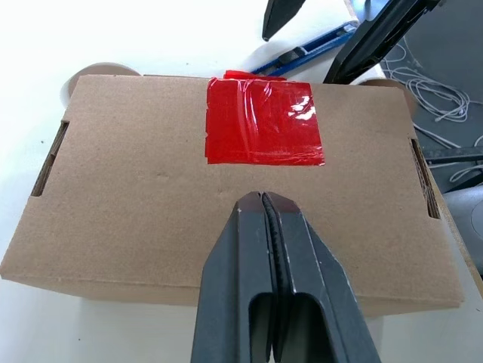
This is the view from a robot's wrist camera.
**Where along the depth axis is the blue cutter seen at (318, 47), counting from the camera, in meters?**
around 0.260 meters

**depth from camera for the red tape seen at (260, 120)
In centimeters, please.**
around 12.5 centimeters

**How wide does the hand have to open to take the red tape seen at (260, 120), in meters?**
around 0.047 meters

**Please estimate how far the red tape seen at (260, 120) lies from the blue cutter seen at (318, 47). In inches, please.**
around 6.9 inches

